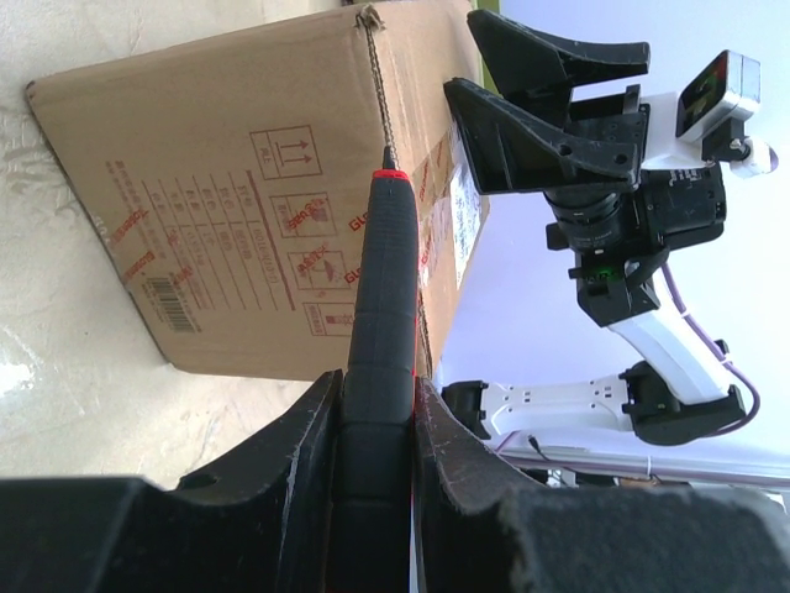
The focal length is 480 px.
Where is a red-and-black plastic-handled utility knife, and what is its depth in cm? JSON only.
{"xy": [372, 484], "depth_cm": 10.2}
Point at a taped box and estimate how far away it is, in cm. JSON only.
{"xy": [217, 157], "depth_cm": 22.4}
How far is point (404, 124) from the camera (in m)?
0.21
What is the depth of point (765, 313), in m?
0.80
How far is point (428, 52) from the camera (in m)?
0.25
